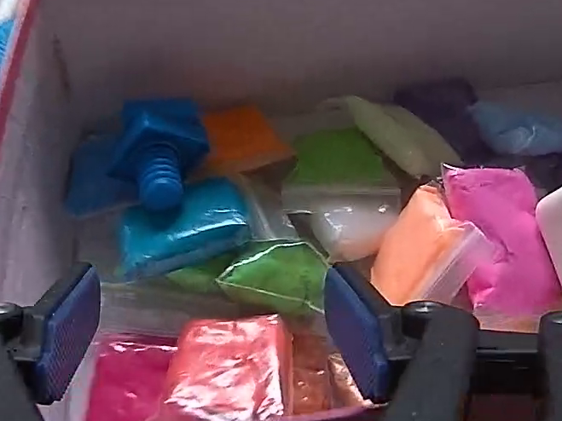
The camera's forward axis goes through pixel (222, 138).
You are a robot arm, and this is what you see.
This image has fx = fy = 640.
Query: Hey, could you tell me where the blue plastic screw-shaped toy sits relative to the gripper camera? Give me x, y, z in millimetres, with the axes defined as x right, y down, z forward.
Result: (-20, 6, 259)
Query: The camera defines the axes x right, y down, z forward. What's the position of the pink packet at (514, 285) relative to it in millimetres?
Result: (105, 56, 200)
